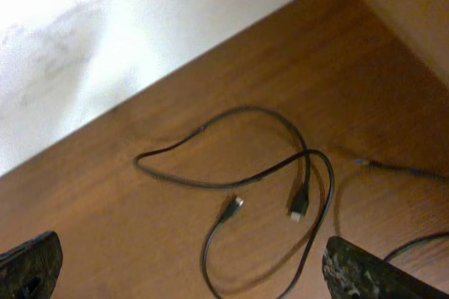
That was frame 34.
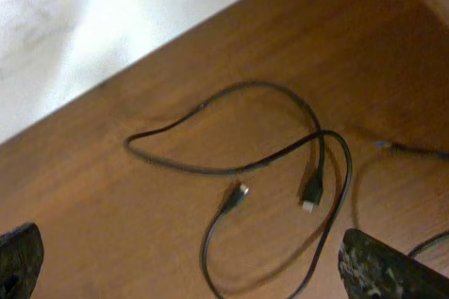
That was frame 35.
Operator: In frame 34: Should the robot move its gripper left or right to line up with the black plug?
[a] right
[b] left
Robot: [a]
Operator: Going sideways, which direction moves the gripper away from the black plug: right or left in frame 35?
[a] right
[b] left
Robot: [b]
